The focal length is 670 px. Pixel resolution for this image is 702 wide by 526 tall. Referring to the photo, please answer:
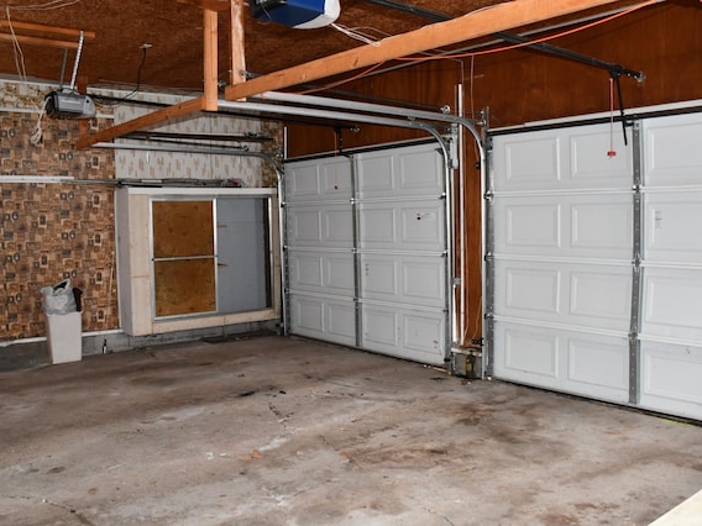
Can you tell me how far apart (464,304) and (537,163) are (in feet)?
5.47

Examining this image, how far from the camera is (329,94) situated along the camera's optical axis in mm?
7490

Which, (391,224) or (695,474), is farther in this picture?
(391,224)

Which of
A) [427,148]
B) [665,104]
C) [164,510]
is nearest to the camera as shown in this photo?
[164,510]

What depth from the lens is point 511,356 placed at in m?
6.31

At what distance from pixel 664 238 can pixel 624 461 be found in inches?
71.7

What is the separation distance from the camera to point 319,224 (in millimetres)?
8595

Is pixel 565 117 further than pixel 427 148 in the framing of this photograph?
No

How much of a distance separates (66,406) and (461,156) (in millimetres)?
4353

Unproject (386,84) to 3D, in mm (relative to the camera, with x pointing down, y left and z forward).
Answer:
(-2010, -397, 7584)

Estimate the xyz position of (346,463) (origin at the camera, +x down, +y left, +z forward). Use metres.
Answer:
(1.31, 0.03, 4.40)

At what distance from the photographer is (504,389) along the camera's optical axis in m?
6.13

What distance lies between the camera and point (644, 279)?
17.4ft

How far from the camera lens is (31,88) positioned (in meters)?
7.79

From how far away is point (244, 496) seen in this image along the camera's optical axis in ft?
12.9

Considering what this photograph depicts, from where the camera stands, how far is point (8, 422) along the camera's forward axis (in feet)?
17.9

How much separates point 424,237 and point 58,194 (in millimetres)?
4337

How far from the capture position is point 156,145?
8586 millimetres

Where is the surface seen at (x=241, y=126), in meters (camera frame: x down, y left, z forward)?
(-1.86, 1.49, 9.22)

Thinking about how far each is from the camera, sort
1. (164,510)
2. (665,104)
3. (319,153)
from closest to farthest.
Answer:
(164,510) → (665,104) → (319,153)

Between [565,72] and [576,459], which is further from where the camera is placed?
[565,72]

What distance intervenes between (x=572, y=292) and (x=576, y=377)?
2.42ft

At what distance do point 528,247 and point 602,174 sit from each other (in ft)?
3.11
